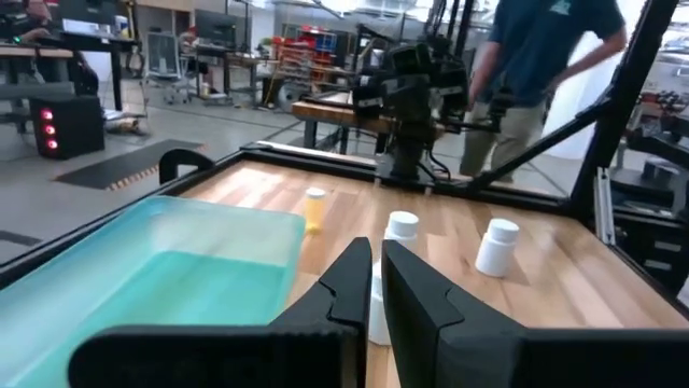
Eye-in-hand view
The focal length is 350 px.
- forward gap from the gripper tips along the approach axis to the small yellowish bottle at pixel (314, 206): 0.410m
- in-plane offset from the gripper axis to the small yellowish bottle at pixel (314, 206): left 0.062m, down 0.143m
